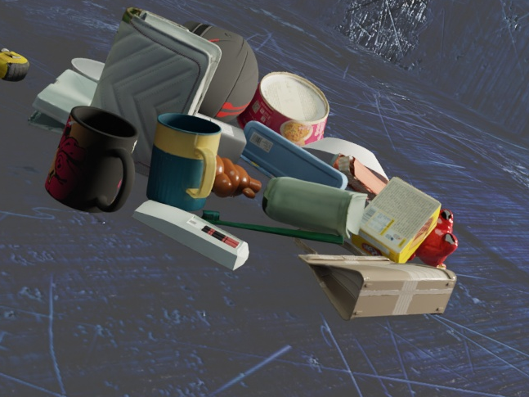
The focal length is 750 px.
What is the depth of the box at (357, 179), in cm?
125.4
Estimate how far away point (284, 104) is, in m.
1.358
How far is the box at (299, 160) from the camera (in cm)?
122.4
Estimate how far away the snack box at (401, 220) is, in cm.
108.7
